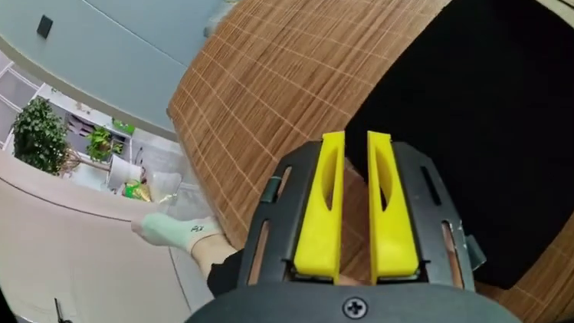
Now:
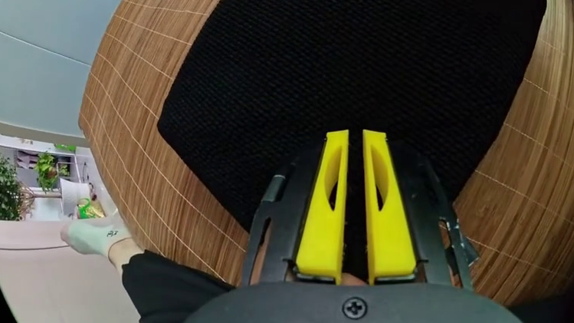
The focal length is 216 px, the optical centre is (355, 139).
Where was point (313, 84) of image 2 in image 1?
[496, 133]
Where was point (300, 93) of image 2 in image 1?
[488, 137]
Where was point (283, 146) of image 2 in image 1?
[472, 173]
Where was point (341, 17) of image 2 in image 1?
[511, 89]
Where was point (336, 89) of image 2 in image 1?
[510, 138]
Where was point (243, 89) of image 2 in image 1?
[442, 126]
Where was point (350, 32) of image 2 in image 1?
[518, 101]
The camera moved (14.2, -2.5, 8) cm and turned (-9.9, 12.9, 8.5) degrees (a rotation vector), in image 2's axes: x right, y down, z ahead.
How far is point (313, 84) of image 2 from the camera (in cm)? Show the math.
Same point in image 1: (496, 133)
Lens distortion: too large to triangulate
Depth ≈ 17.0 cm
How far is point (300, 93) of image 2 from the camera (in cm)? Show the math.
Same point in image 1: (488, 137)
Lens distortion: too large to triangulate
Depth ≈ 17.1 cm
